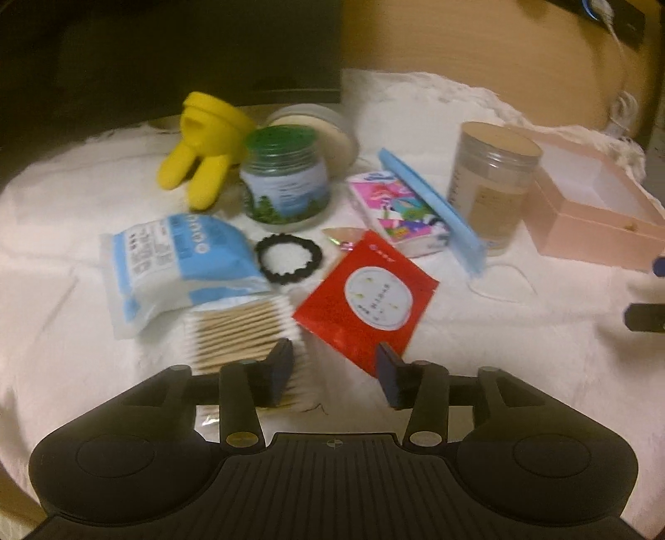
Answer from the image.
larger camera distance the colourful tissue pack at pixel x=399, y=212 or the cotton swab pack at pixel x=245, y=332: colourful tissue pack
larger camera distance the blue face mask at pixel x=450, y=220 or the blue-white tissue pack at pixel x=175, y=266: blue face mask
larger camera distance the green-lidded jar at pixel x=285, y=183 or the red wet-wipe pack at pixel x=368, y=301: green-lidded jar
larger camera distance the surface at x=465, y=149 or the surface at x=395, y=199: surface at x=395, y=199
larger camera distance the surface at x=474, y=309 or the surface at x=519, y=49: surface at x=519, y=49
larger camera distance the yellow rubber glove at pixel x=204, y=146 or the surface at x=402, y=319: yellow rubber glove at pixel x=204, y=146
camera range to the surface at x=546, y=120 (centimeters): 39
